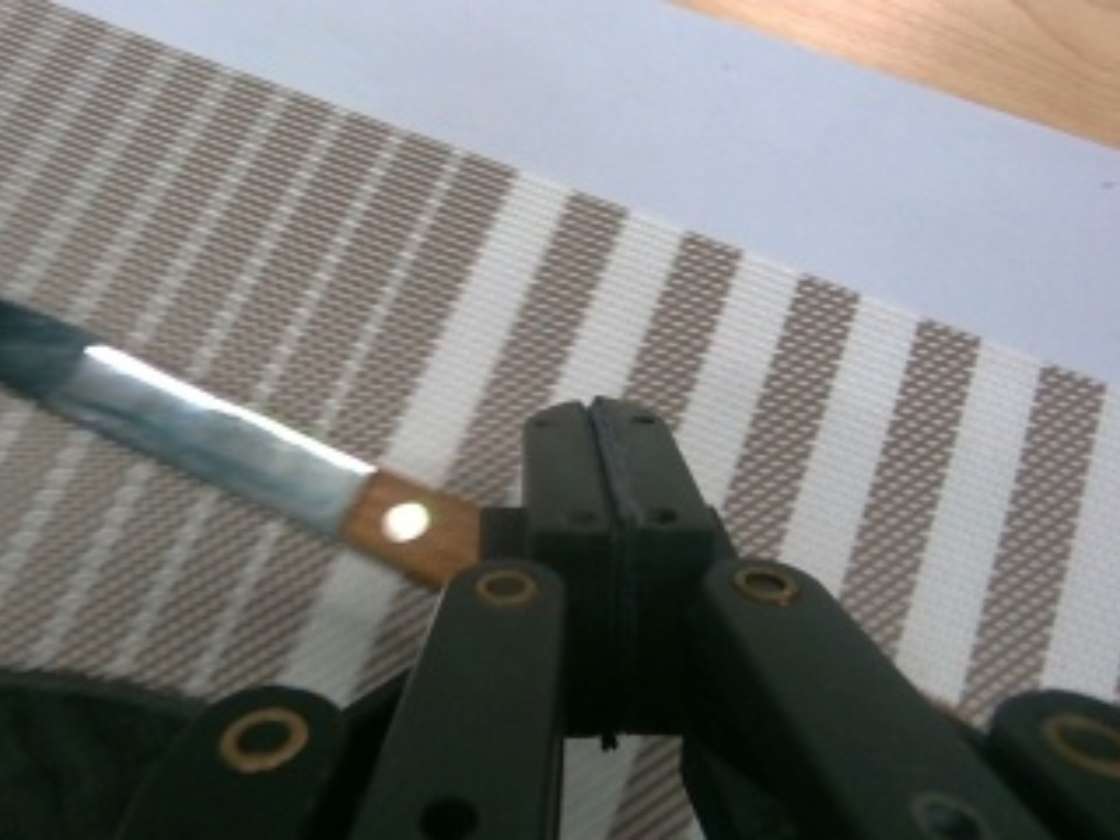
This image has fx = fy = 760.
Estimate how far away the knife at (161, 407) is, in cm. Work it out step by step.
Actual span ≈ 1.4 cm
Edge pixels: (140, 454), (175, 378)
Apparent span = √((175 − 140)² + (454 − 378)²) = 84 px
Depth = focal length × actual span ÷ apparent span = 760 × 1.4 ÷ 84 = 12.7 cm
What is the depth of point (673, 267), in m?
0.140
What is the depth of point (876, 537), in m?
0.127
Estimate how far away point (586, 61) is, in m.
0.153
